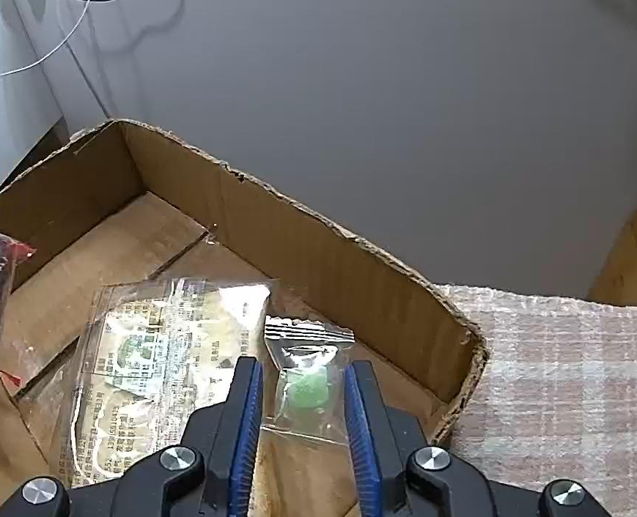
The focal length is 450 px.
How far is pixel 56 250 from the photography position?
0.26 metres

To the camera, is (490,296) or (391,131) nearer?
(490,296)

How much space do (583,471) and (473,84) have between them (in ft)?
1.53

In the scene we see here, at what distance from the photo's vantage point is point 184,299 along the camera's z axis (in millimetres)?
182

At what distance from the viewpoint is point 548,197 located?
1.959 ft

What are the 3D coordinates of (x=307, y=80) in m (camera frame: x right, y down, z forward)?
(-0.013, -0.229, 0.549)

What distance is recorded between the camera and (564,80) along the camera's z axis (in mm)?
461

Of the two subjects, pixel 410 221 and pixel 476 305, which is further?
pixel 410 221

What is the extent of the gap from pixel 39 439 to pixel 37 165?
159 millimetres

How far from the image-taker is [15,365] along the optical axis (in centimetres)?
20.7

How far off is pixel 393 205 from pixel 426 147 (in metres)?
0.12

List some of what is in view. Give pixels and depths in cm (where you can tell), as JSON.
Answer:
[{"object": "plain pale wall", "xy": [442, 73], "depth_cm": 50.1}, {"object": "pink-and-white checked cloth", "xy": [610, 366], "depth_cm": 18.4}, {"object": "green sweet", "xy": [306, 392]}]

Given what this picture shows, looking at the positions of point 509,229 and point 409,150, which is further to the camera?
point 509,229

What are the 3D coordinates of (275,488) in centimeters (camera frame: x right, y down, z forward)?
(-1.4, 7.9, 14.1)

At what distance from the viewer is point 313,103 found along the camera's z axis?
574 mm

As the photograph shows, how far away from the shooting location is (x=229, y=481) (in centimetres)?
7.3

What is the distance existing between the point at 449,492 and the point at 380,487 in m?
0.01

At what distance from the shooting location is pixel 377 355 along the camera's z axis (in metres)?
0.20
